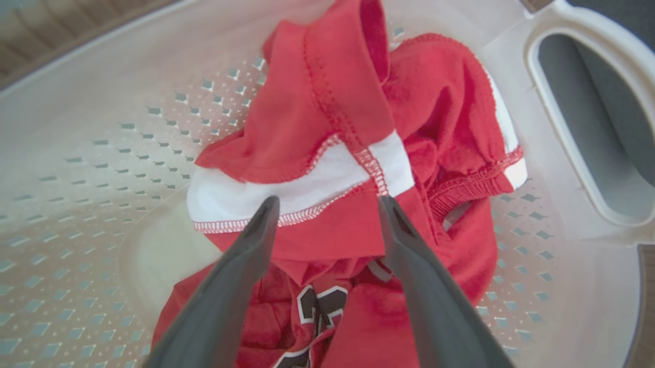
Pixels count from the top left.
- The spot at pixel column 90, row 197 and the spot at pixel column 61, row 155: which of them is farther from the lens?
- the spot at pixel column 90, row 197
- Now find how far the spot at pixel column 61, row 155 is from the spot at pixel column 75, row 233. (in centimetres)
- 6.8 cm
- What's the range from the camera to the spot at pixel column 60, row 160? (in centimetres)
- 10.5 cm
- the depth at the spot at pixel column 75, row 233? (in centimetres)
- 14.3 cm
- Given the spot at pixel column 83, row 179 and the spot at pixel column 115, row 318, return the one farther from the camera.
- the spot at pixel column 115, row 318
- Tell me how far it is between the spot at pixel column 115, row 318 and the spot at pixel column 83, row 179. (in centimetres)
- 10.2 cm
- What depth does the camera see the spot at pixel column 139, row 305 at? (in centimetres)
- 17.8 cm
